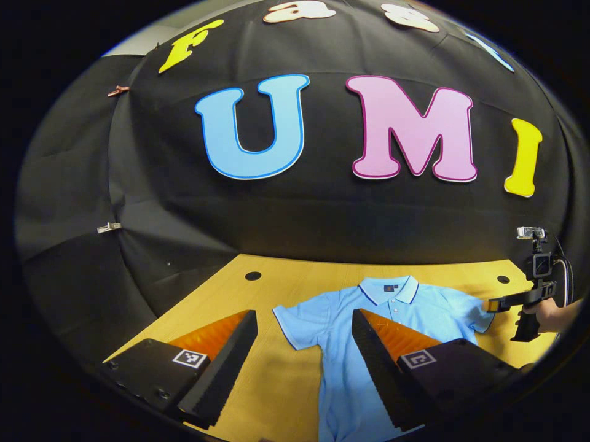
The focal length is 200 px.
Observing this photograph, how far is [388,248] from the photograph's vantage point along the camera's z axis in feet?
1.745

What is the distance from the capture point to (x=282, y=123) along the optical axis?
1.367ft

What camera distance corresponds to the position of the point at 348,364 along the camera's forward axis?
24.4 centimetres

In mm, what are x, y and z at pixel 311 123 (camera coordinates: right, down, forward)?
(37, -262, 408)

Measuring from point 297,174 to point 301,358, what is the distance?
467 mm

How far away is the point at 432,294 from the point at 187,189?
0.814m

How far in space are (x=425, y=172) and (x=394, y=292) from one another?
36.5cm

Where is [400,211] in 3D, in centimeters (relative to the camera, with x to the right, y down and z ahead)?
(27.2, -2.9, 45.7)

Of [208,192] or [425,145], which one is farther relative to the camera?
[208,192]

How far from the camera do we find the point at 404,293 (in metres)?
0.431

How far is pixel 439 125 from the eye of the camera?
316mm

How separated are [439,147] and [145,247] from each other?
97.8cm

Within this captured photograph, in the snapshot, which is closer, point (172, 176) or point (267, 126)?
point (267, 126)

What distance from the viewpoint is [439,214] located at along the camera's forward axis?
16.75 inches

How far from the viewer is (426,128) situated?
0.332 metres

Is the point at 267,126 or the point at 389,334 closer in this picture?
the point at 389,334

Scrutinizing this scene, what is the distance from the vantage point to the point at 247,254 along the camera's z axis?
2.328 ft

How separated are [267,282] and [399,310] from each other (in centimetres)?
38.3

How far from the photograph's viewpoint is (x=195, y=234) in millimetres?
660

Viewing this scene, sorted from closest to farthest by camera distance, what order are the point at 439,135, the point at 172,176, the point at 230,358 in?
the point at 230,358
the point at 439,135
the point at 172,176

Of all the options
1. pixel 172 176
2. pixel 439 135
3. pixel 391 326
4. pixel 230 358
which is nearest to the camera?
pixel 230 358

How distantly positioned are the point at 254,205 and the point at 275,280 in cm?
26.2

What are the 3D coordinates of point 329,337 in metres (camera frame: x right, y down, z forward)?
(0.066, 0.270, 0.329)
